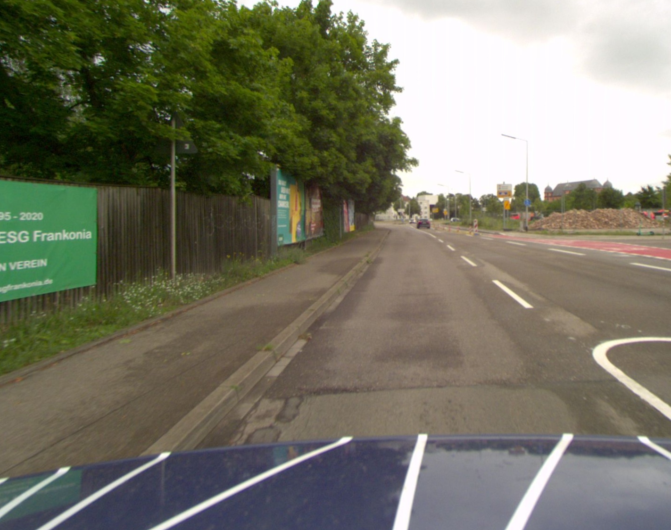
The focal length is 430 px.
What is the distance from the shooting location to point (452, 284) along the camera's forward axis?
1132 centimetres

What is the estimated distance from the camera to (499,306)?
8.22m

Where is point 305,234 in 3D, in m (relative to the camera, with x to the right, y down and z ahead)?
(-0.99, -1.26, 17.62)

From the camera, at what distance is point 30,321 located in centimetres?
660

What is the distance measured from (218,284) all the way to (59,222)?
358cm

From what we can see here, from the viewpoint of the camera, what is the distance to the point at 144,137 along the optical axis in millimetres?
7463

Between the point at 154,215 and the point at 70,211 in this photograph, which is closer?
the point at 70,211

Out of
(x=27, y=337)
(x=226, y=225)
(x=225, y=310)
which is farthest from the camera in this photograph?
(x=226, y=225)

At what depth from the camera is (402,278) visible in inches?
451

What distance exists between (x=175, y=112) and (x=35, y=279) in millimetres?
3021

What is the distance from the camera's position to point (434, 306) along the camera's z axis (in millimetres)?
8740

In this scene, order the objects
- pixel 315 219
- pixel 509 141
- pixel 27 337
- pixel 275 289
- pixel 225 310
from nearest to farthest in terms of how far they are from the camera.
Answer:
pixel 27 337
pixel 225 310
pixel 275 289
pixel 315 219
pixel 509 141

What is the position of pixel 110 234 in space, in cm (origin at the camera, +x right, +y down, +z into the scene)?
(-351, -55, 789)

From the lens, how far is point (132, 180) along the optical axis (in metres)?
8.39

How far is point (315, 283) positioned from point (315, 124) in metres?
7.60

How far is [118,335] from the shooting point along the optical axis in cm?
627

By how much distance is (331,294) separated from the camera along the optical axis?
9.07 meters

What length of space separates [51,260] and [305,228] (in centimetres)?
1109

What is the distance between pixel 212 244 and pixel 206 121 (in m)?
2.77

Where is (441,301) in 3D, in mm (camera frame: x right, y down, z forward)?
(2350, 780, 9151)

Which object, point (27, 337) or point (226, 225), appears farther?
point (226, 225)

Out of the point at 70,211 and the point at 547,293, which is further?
the point at 547,293

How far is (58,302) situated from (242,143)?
466cm
